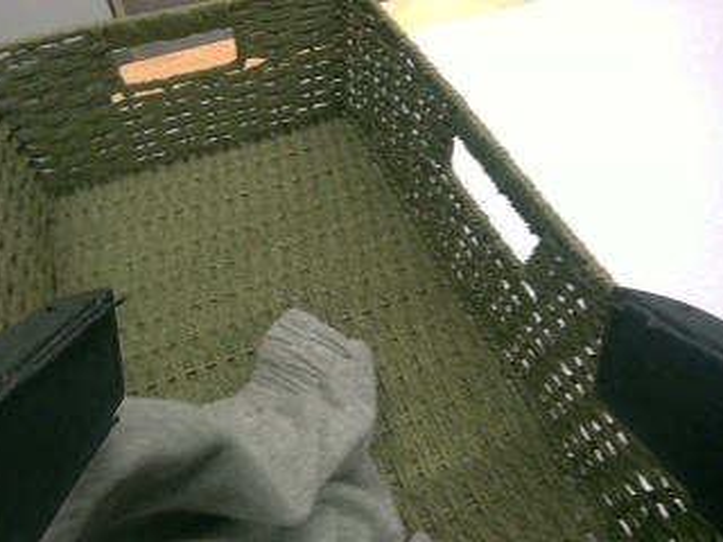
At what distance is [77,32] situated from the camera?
0.28 metres

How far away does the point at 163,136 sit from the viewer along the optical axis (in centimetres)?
36.7

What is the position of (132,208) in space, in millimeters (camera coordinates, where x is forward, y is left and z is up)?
(353, 172, 47)

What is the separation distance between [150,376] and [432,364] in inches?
6.76

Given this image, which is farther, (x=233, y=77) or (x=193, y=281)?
(x=233, y=77)

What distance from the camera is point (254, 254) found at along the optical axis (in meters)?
0.34

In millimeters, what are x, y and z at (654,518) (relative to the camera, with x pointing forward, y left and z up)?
(225, -127, -108)

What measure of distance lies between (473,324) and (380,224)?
0.315 ft

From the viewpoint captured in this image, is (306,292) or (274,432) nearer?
(274,432)

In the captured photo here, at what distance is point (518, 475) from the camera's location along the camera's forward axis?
0.886ft

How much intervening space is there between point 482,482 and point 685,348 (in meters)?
0.22

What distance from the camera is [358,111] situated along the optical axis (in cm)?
39.5

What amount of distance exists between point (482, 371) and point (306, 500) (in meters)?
0.16

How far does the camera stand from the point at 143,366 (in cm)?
29.0

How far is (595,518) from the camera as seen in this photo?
0.856ft

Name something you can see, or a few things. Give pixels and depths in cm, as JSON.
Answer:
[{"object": "cloth", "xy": [256, 450], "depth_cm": 17.9}, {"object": "basket", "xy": [211, 213], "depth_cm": 35.5}]

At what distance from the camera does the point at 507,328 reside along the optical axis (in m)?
0.29

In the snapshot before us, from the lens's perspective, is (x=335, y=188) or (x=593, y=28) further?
(x=593, y=28)
